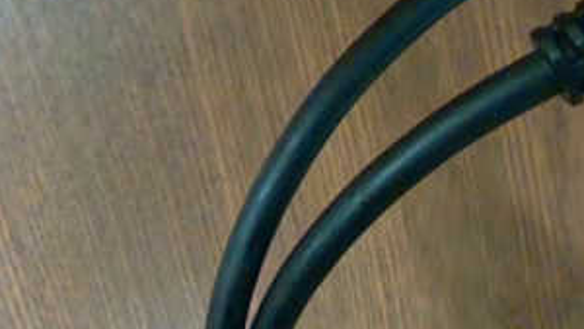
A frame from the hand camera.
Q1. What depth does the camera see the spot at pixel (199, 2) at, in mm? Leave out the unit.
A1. 187

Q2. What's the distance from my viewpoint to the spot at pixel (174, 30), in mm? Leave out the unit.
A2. 188

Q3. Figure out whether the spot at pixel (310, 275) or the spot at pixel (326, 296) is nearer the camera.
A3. spot at pixel (310, 275)

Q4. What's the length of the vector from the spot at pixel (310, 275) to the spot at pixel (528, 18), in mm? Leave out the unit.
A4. 137

